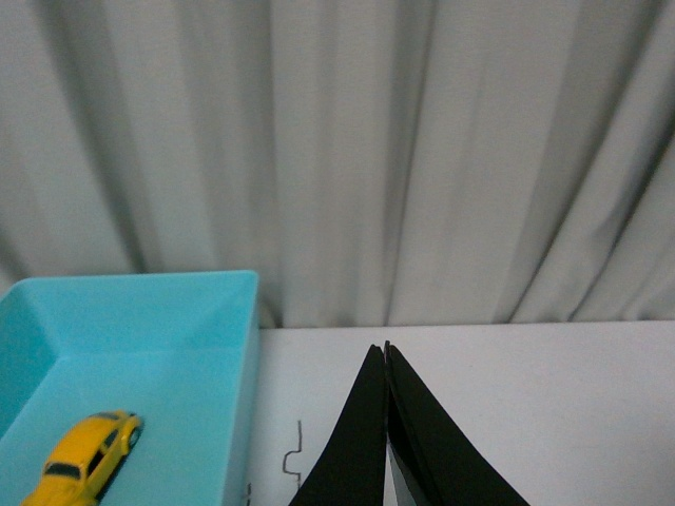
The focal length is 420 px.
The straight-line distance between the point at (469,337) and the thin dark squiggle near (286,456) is 10.1 inches.
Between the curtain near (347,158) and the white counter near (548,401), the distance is 12.6 inches.
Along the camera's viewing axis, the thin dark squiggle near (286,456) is 14.6 inches out.
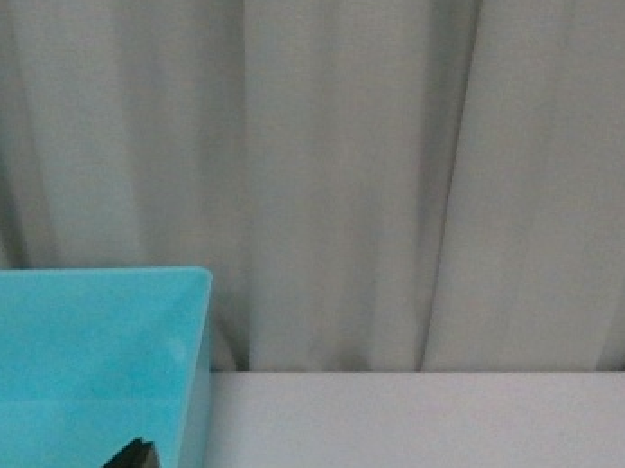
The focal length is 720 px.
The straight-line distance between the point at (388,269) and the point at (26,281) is 9.1 inches.
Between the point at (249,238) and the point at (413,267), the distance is 4.3 inches.
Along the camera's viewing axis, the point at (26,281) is 17.6 inches out.
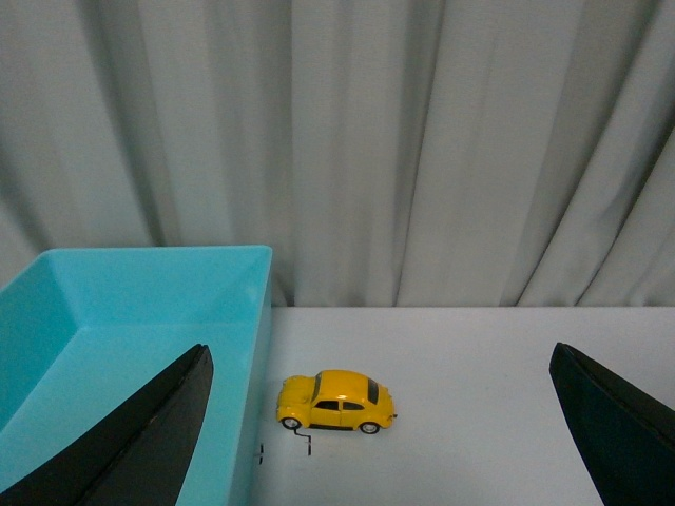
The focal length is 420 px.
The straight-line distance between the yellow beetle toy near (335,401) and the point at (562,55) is 14.0 inches.
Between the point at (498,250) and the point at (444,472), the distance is 9.7 inches.
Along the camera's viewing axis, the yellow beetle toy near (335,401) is 14.2 inches out.
